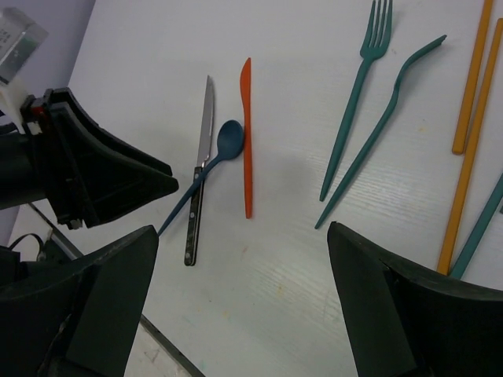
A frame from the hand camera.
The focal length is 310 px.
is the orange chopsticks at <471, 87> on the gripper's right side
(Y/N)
Y
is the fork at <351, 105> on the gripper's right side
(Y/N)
Y
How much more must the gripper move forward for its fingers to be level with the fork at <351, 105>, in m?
0.147 m
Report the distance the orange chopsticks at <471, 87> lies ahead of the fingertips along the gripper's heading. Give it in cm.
11.6 cm
